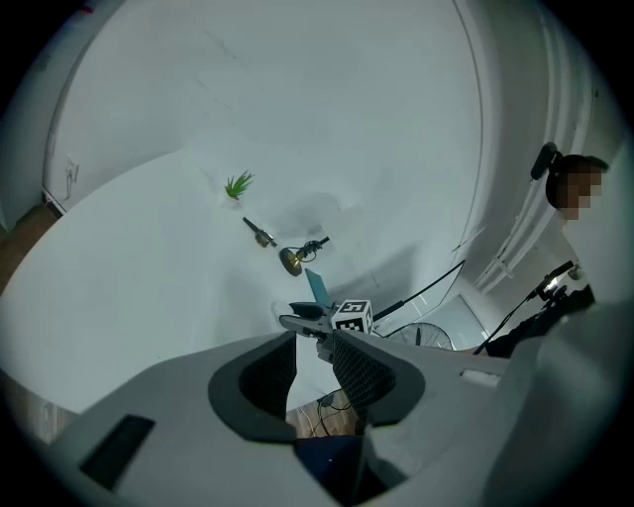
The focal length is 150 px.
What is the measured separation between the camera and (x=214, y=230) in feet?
1.11

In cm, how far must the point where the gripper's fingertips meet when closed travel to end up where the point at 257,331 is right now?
26.4

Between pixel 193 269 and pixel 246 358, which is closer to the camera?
pixel 246 358

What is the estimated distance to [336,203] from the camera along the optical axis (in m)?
0.63

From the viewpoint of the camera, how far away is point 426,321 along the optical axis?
6.594ft

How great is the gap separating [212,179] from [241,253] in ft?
0.95

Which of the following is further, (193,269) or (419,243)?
(419,243)

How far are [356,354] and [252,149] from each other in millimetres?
565

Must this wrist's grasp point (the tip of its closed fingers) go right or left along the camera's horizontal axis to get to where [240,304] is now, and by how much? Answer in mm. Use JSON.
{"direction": "left", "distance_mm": 178}

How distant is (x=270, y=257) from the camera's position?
533 millimetres

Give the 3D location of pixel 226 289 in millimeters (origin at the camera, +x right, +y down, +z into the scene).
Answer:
(-195, 75, 288)

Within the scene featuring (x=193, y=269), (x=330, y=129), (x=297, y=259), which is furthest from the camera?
(x=297, y=259)

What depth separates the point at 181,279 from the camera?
0.20 m

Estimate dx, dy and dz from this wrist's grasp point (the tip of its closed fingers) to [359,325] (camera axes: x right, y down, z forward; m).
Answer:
(0.070, 0.079, 0.148)

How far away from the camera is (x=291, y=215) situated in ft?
1.99

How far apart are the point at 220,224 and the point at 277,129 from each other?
34.4 centimetres

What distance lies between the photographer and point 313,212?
62.6 cm

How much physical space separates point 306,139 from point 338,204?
29.5 centimetres

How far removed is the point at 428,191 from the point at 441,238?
617 mm

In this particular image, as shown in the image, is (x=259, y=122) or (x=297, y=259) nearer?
(x=259, y=122)

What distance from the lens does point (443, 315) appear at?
75.37 inches

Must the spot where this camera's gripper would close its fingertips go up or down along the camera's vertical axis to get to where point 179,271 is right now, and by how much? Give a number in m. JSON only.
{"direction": "up", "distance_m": 0.023}

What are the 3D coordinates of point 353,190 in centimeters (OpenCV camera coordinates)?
(15.4, -27.6, 60.5)

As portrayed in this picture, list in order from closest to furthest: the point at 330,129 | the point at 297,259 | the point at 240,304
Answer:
the point at 240,304 → the point at 330,129 → the point at 297,259

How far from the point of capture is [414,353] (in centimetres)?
6.3

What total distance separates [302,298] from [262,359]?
1.740ft

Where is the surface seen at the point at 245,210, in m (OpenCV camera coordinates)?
(-0.277, -0.170, 0.531)
